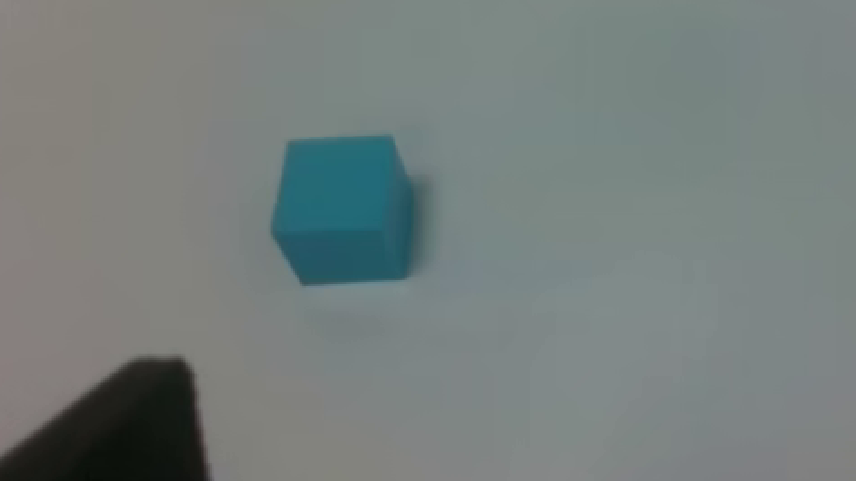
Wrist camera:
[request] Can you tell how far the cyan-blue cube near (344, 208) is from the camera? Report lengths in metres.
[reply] About 0.394 m.
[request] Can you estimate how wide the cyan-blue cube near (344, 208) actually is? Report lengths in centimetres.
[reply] 5.4 cm, roughly.
